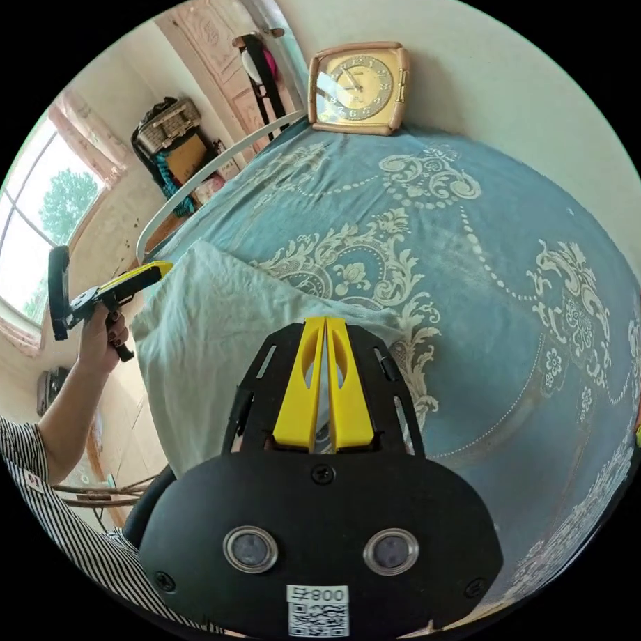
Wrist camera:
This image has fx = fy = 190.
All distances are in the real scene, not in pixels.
pixel (x=350, y=281) ↔ pixel (x=302, y=238) distance: 132 mm
pixel (x=244, y=288) observed depth: 277 mm
distance from pixel (x=171, y=309) to pixel (x=244, y=288): 175 mm
pixel (x=184, y=381) depth (from camera): 263 mm
pixel (x=350, y=281) camera range: 278 mm
pixel (x=456, y=315) camera depth: 217 mm
pixel (x=483, y=261) camera depth: 227 mm
camera depth of pixel (x=302, y=238): 337 mm
